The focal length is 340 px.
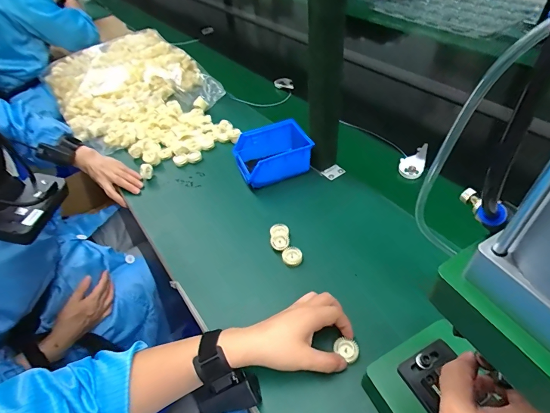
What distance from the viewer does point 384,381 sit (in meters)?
0.379

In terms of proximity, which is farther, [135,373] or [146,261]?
[146,261]

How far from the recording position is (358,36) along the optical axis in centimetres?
161.3

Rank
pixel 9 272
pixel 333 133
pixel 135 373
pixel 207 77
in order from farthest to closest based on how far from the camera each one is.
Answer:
pixel 207 77, pixel 333 133, pixel 9 272, pixel 135 373

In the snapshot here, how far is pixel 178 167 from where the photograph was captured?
0.732m

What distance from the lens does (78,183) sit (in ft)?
3.040

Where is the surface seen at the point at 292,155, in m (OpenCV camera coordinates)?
(0.033, -0.097, 0.636)

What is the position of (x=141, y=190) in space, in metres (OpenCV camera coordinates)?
(-0.273, -0.032, 0.685)

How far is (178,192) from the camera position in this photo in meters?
0.683

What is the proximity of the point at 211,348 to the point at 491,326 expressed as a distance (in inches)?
11.25

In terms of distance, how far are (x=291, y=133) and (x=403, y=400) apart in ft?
1.670

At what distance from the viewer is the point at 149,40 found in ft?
3.289

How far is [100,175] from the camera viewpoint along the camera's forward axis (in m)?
0.701

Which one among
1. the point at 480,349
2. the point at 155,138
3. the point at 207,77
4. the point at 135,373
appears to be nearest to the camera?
the point at 480,349

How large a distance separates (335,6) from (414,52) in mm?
1220

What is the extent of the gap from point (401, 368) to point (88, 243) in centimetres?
63.0

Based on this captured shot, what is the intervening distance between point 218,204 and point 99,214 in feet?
1.240

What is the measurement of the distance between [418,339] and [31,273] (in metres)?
0.576

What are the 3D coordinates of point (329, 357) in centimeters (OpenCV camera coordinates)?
(6.6, 18.1, 40.5)

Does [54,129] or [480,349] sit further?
[54,129]

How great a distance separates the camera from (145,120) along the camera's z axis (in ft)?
2.718

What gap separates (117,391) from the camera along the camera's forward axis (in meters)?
0.356

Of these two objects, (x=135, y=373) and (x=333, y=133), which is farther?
(x=333, y=133)
